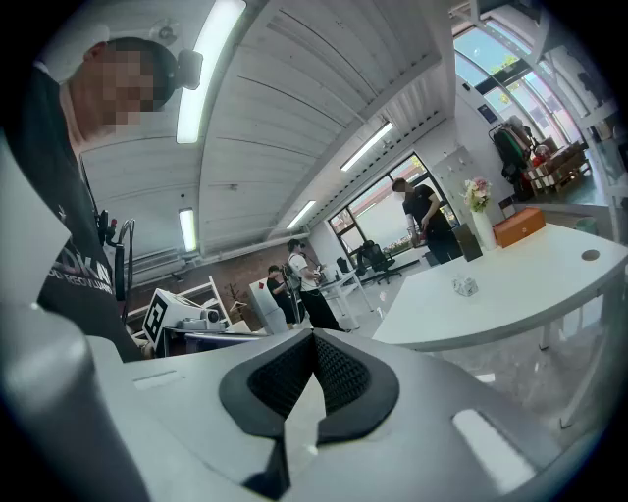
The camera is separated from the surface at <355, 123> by 1.8 m.
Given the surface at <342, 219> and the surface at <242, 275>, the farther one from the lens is the surface at <342, 219>.
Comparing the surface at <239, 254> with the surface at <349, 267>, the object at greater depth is the surface at <349, 267>.
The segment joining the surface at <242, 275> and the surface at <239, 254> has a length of 0.6 m.
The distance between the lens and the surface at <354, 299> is 3.6 m.
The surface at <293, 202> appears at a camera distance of 3.2 m.
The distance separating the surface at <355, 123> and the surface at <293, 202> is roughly 2.0 m.
